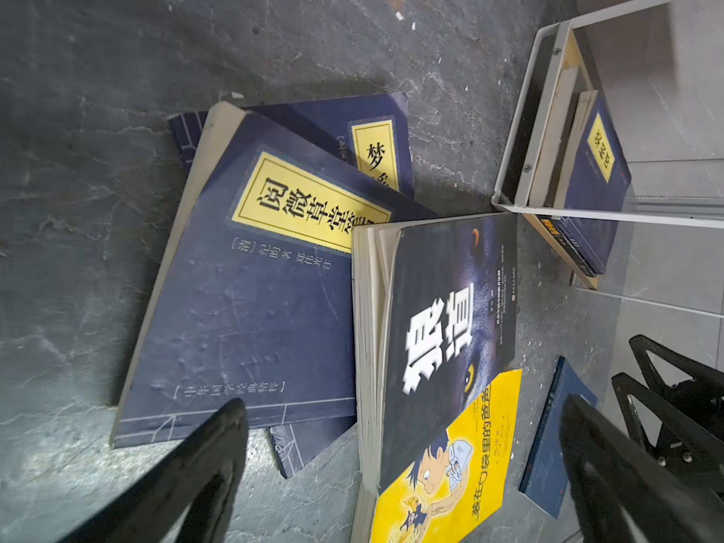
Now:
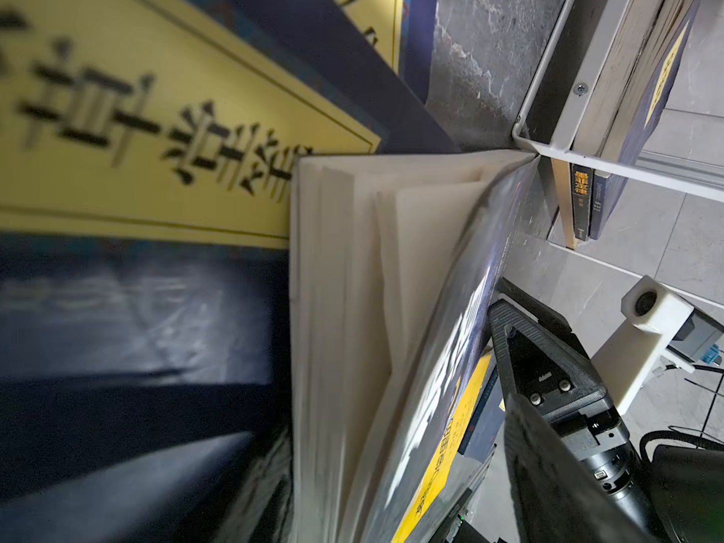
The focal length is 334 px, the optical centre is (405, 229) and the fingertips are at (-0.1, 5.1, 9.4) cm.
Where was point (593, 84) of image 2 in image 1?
[534, 163]
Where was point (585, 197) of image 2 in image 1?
[561, 237]
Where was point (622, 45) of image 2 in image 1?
[549, 138]
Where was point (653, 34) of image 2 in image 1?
[573, 126]
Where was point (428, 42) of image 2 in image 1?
[410, 171]
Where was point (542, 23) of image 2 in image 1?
[496, 136]
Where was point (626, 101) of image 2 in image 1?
[563, 168]
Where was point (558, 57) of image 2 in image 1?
[518, 150]
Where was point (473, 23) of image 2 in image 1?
[441, 152]
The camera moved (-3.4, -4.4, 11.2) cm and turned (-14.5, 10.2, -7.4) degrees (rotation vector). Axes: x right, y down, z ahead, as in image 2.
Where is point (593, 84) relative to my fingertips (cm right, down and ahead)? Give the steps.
In image 1: (534, 163)
Lens distortion: small
Corrected for the turn = (534, 163) rotated by (14.5, -10.2, 7.4) degrees = (490, 89)
Shift in x = 490 - 593 = -103 px
Pixels from centre = 490 - 405 = 85 px
Depth = (focal length * move right - pixels from centre * move ahead) / shift = (334 * (-3.4) - 85 * 11.2) / (-103) = (-1135.6 - 952) / (-103) = -2087.6 / (-103) = 20.3 cm
Right of the camera: about 11.4 cm
Down from the camera: about -8.2 cm
From the fingertips = (right, down, depth) - fingertips = (11.4, -8.2, 20.3) - (-0.1, 5.1, 9.4) = (11.5, -13.3, 10.9) cm
Between the fingers? no
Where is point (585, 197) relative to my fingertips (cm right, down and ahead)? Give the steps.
In image 1: (561, 237)
Lens distortion: small
Corrected for the turn = (561, 237) rotated by (14.5, -10.2, 7.4) degrees = (499, 169)
Shift in x = 499 - 585 = -86 px
Pixels from centre = 499 - 405 = 94 px
Depth = (focal length * move right - pixels from centre * move ahead) / shift = (334 * (-3.4) - 94 * 11.2) / (-86) = (-1135.6 - 1052.8) / (-86) = -2188.4 / (-86) = 25.4 cm
Right of the camera = (x - centre x) * depth / focal length = (585 - 405) * 25.4 / 334 = 13.7 cm
Down from the camera = (y - centre y) * depth / focal length = (197 - 229) * 25.4 / 334 = -2.4 cm
From the fingertips = (right, down, depth) - fingertips = (13.7, -2.4, 25.4) - (-0.1, 5.1, 9.4) = (13.8, -7.5, 16.0) cm
Between the fingers? no
